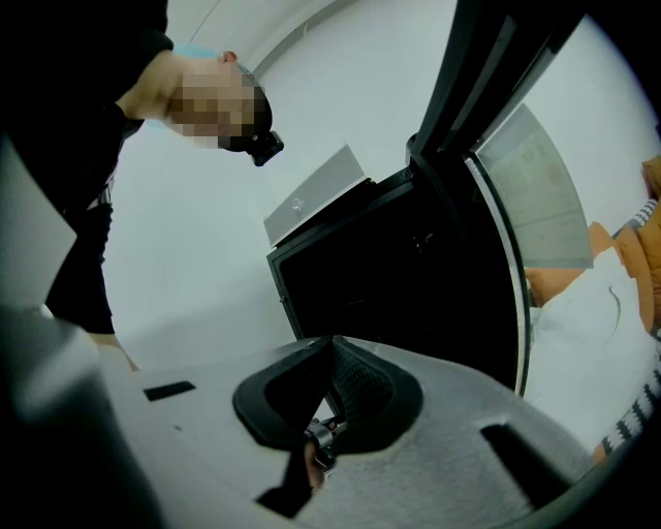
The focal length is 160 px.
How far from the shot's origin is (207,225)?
1.757 feet

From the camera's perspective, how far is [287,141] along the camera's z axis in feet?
2.29

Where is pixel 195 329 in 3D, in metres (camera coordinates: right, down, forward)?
(-0.451, 0.222, 0.396)

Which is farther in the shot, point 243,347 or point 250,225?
point 250,225

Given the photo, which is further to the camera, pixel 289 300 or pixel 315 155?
pixel 315 155

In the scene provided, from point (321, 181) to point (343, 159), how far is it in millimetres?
48

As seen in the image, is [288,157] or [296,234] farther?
[288,157]

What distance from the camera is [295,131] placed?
0.67 meters

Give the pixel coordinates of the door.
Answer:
(497, 257)

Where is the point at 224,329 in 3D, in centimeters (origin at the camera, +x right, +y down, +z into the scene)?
(-38.5, 24.0, 47.1)

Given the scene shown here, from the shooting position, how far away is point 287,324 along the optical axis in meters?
0.68

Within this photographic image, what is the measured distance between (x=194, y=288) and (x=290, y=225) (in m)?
0.46

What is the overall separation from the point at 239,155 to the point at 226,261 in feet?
2.34

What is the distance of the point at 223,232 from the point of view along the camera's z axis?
1.925ft

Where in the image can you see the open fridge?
(394, 269)

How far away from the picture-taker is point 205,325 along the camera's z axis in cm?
42.4

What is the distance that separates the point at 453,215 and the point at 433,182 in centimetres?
3.9

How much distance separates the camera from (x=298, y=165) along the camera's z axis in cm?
67.9

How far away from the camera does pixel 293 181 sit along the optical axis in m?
0.70
